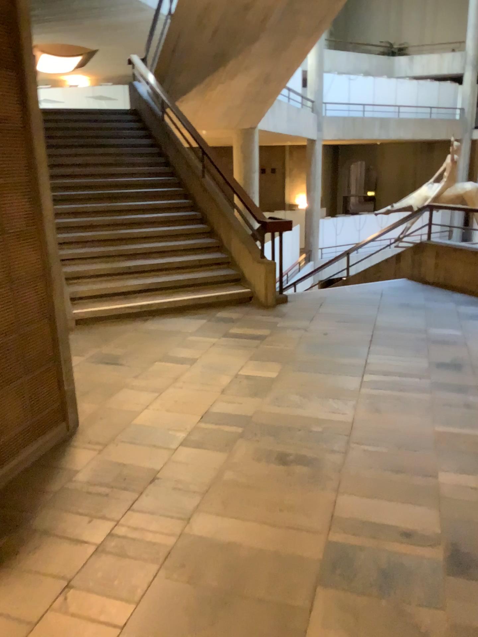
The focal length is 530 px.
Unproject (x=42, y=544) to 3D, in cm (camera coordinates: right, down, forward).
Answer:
(-82, 98, 221)

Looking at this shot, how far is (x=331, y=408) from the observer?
333 cm

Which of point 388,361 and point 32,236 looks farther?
point 388,361

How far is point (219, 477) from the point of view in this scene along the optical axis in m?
2.64

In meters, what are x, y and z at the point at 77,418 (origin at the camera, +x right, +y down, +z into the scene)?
(-0.99, 0.66, 3.25)

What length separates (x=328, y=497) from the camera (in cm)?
245

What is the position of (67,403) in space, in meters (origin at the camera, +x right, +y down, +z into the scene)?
(-1.00, 0.54, 3.09)

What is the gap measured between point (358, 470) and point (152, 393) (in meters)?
1.58

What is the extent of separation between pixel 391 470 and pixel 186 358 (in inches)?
80.9

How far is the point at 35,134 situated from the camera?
2646 millimetres

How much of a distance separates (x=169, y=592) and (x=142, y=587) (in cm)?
11

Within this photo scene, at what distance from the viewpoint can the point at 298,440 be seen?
2.97 meters

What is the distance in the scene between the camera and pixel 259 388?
3.66m

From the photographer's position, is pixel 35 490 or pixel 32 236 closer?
pixel 35 490

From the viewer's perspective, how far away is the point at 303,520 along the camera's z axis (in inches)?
90.8

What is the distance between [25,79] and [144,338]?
2.60 metres

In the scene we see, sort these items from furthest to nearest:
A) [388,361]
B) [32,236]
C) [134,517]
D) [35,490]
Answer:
1. [388,361]
2. [32,236]
3. [35,490]
4. [134,517]

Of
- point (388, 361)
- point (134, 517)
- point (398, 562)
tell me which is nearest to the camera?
point (398, 562)

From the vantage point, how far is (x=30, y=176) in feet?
8.77

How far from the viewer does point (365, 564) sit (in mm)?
2035

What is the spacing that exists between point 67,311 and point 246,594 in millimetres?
1884

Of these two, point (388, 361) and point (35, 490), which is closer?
point (35, 490)

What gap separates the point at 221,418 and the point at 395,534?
4.39ft
